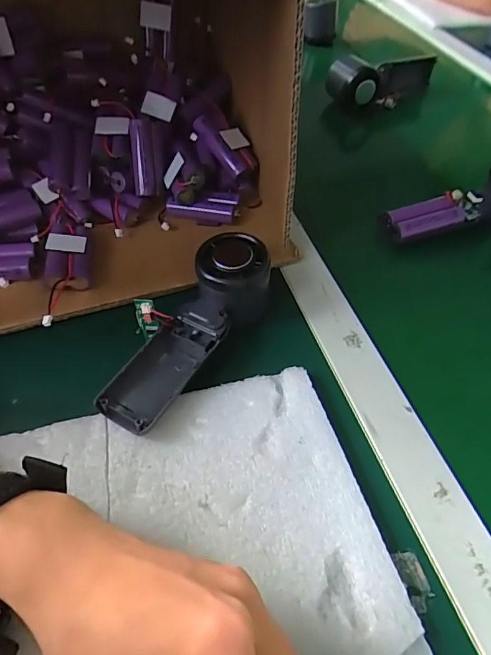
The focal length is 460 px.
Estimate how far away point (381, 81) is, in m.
0.599
